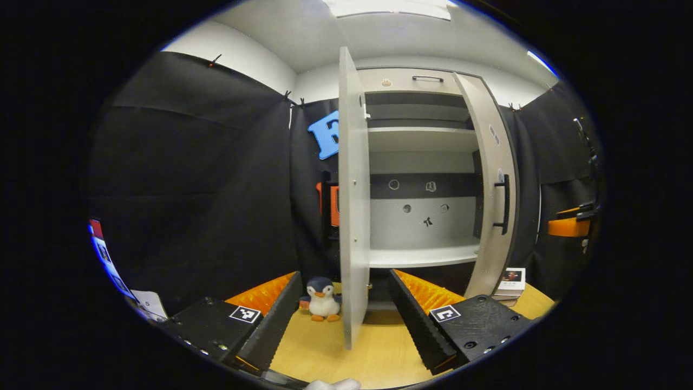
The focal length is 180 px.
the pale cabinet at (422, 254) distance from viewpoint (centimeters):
50
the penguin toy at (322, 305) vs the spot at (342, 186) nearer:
spot at (342, 186)
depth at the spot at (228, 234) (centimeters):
65
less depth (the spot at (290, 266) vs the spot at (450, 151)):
spot at (450, 151)
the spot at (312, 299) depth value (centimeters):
61
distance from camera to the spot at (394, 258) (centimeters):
49
